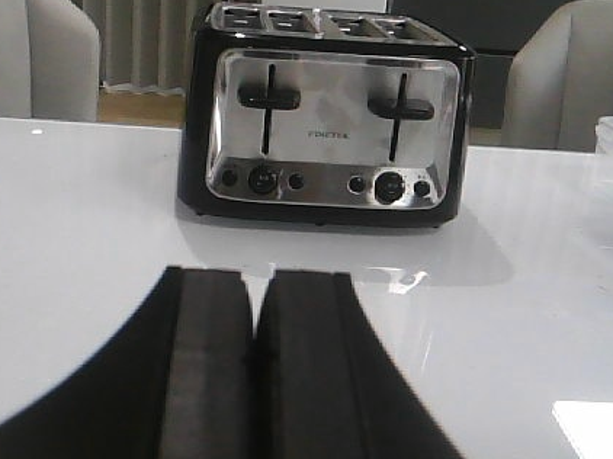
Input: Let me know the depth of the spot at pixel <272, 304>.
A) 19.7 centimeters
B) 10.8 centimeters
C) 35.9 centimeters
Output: B) 10.8 centimeters
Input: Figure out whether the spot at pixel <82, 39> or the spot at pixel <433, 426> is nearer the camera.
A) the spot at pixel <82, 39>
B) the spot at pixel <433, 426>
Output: B) the spot at pixel <433, 426>
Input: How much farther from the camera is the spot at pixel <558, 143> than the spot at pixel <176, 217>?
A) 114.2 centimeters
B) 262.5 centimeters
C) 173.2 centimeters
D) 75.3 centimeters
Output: A) 114.2 centimeters
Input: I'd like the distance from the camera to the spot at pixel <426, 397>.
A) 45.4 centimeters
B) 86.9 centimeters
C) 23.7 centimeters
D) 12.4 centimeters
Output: A) 45.4 centimeters
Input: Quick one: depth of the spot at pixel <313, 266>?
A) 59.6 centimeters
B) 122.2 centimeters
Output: A) 59.6 centimeters
